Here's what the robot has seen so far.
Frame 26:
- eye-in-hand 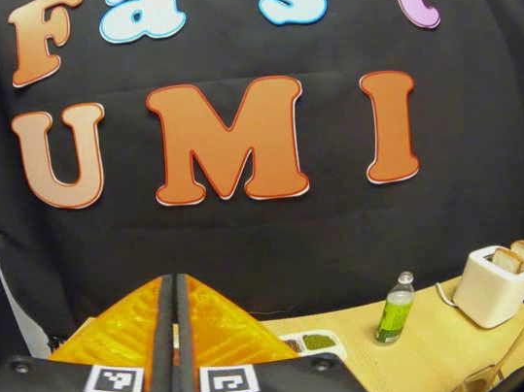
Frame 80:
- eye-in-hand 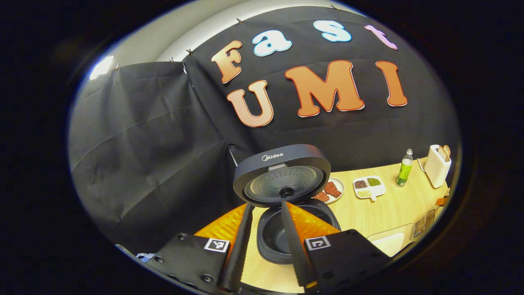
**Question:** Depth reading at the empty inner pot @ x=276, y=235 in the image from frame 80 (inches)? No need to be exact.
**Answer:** 14 in

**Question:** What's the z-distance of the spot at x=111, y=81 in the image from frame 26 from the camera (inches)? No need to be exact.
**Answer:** 26 in

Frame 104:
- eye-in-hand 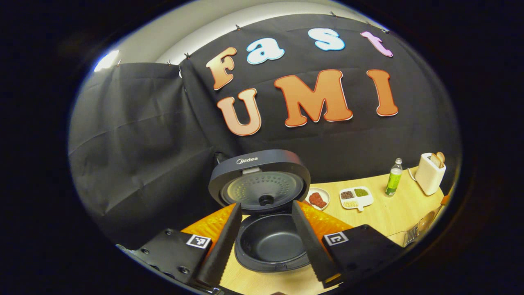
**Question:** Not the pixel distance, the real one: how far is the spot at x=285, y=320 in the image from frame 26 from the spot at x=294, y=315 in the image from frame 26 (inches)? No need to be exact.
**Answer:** 1 in

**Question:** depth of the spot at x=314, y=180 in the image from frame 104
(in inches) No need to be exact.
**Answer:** 29 in

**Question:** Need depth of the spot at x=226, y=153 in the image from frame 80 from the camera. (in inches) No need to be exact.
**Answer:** 42 in

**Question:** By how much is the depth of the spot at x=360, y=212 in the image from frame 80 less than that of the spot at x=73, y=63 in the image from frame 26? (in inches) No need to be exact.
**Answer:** 11 in

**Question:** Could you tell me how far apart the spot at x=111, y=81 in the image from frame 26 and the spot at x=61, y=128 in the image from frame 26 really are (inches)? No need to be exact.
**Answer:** 8 in

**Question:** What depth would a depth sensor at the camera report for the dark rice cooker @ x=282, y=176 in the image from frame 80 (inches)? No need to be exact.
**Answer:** 12 in

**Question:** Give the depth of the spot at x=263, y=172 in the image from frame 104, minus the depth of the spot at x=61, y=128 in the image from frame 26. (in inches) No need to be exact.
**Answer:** -17 in

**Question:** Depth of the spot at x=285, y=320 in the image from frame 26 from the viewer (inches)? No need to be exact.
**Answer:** 31 in

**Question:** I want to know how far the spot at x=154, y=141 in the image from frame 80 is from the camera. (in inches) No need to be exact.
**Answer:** 21 in

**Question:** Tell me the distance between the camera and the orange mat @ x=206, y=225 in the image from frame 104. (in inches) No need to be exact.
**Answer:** 3 in

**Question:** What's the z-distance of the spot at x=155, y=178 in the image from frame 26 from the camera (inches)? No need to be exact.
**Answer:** 28 in

